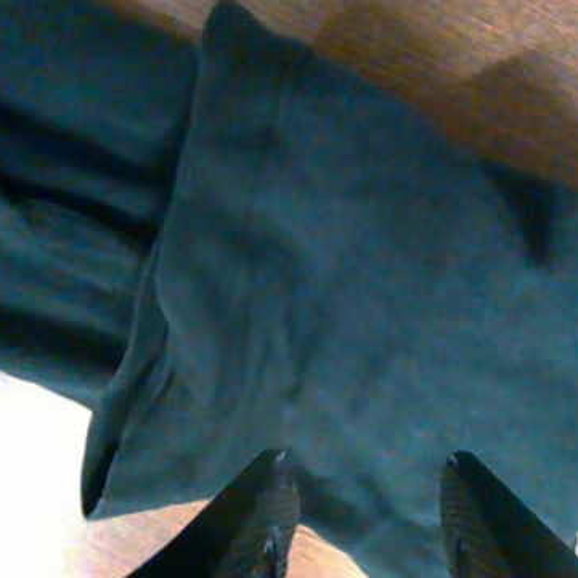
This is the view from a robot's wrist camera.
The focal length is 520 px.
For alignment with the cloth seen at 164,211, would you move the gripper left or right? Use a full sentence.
The side of the gripper that the cloth seen at 164,211 is on is the left.

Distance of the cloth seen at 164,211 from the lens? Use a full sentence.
From the lens, the cloth seen at 164,211 is about 16.8 centimetres away.

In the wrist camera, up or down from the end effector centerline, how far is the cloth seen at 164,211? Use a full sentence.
Measured in the wrist cam image, the cloth seen at 164,211's vertical distance from the end effector's aim line is 2.4 centimetres up.

